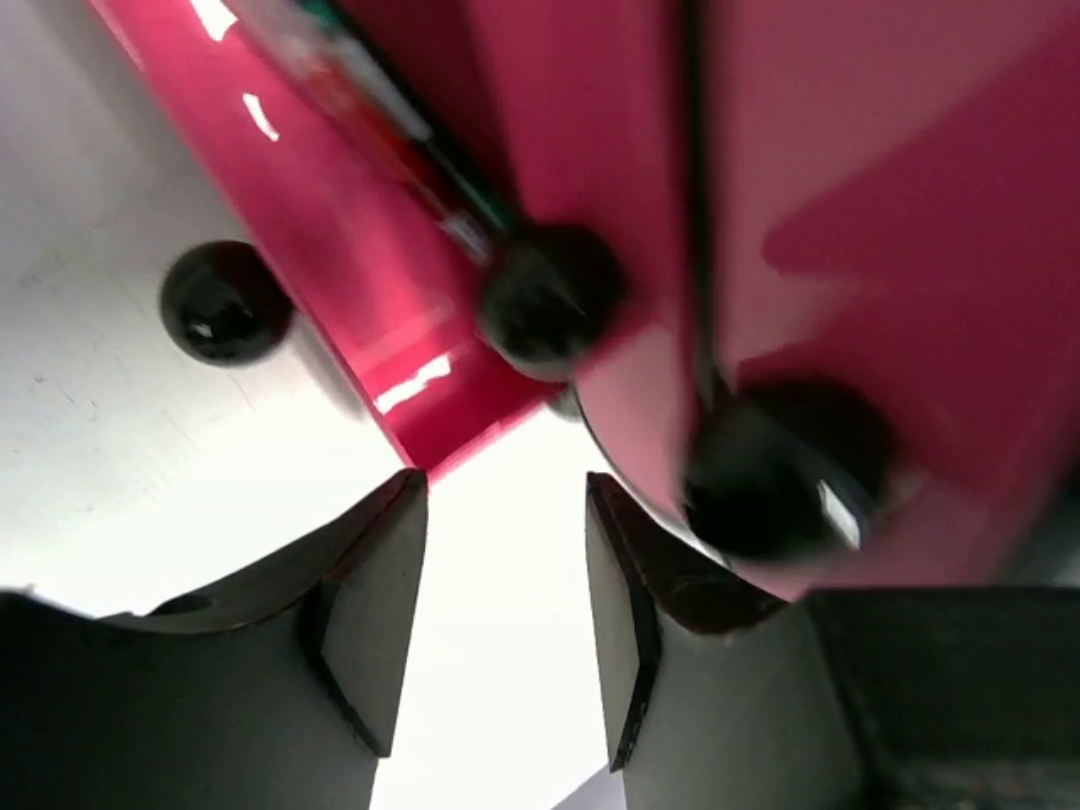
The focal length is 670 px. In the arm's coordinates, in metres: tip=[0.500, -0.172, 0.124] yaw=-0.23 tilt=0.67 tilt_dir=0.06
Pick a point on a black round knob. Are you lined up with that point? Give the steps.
Black round knob: at (226, 311)
Where the gripper would land if lowered straight down: (325, 303)
Gap right in the picture ≈ -0.034 m
Gap up in the picture ≈ 0.028 m
Picture right, in the arm's axes = (cos(yaw), sin(yaw)) = (cos(-0.23), sin(-0.23)) = (0.974, -0.228)
Picture up, in the arm's axes = (-sin(yaw), cos(yaw)) = (0.228, 0.974)
Move = gap right · picture right + gap up · picture up = -0.034 · (0.974, -0.228) + 0.028 · (0.228, 0.974) = (-0.027, 0.035) m
New position = tip + move = (0.500, -0.172) + (-0.027, 0.035) = (0.473, -0.137) m
Distance to move = √((-0.027)² + 0.035²) = 0.044 m
Lined up (within 0.02 m)? 0.044 ≥ 0.02, so no
